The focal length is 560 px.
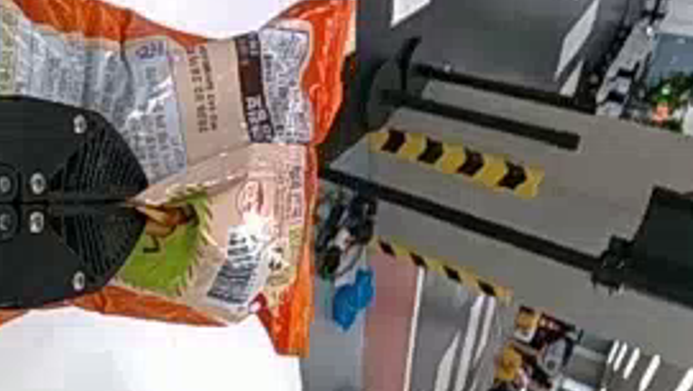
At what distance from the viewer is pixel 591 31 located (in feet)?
26.446

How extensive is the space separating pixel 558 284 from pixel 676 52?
1317.2 cm

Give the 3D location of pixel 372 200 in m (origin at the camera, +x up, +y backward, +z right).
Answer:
(-0.026, -2.753, 0.123)

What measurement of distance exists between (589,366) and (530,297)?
439.33 inches

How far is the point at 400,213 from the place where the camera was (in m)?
2.819

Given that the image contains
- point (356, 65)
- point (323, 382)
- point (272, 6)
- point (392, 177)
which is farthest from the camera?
point (323, 382)

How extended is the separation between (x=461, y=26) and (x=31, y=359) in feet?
10.520

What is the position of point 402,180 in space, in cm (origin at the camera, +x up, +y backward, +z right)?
(7.5, -273.3, 27.1)

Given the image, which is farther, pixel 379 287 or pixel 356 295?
pixel 379 287

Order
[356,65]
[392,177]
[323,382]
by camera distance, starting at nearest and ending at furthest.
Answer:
[356,65] → [392,177] → [323,382]

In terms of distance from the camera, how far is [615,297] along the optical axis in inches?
94.71

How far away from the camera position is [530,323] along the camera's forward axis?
1100.2 cm

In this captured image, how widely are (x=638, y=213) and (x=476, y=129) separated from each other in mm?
790

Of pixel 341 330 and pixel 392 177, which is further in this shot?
pixel 341 330

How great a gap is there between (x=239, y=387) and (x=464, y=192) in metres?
1.959

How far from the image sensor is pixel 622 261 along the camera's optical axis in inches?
59.32

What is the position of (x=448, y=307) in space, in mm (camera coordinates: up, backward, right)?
(-1137, -5634, 1024)

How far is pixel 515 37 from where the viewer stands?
4452mm

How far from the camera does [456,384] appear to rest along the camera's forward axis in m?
7.854

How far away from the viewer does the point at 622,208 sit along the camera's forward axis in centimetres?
227.3

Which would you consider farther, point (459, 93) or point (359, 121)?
point (459, 93)

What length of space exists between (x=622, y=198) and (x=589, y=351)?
11346mm

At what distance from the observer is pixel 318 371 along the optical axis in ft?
9.976
